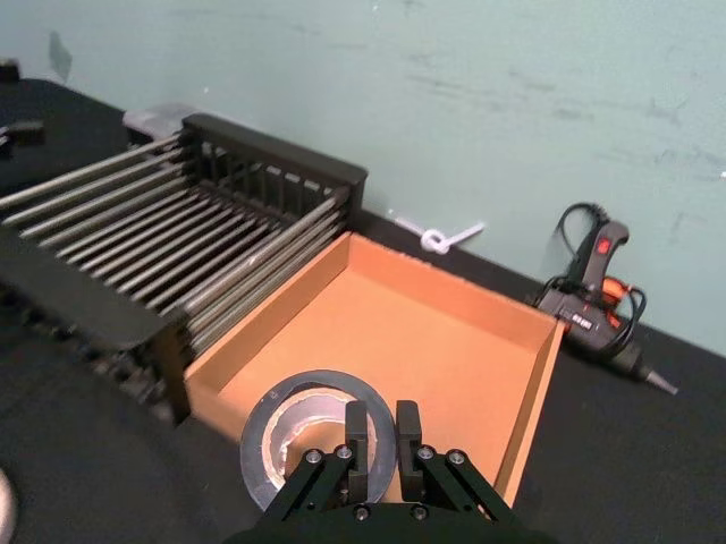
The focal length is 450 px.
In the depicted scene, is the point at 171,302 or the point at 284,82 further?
the point at 284,82

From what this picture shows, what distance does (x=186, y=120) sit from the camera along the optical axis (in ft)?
1.520

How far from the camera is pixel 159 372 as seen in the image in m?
0.261

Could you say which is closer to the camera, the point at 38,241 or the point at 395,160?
the point at 38,241

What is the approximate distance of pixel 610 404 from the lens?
1.110 feet

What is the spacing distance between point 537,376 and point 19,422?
1.135 ft

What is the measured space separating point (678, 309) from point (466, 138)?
24.2 cm

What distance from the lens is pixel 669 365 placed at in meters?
0.375

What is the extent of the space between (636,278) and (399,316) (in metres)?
0.214

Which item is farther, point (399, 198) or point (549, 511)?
point (399, 198)

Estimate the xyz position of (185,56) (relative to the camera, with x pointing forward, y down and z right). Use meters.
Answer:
(0.577, -0.290, -0.235)

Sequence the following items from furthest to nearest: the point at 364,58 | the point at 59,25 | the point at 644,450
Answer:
the point at 59,25
the point at 364,58
the point at 644,450

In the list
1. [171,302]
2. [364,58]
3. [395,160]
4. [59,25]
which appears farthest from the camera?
[59,25]

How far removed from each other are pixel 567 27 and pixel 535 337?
0.239 meters

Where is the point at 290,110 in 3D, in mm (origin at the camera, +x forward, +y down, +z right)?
(523, -198, -88)

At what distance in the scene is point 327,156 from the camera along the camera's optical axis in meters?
0.426

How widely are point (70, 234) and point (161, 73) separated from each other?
1.099 feet

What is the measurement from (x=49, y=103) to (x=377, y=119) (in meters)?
0.559

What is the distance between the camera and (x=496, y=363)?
1.178 feet

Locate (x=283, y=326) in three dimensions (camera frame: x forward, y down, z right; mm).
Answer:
(363, 39, -67)

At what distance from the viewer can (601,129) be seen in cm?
35.2

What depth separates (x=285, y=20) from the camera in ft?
1.541

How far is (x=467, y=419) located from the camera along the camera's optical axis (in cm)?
31.5
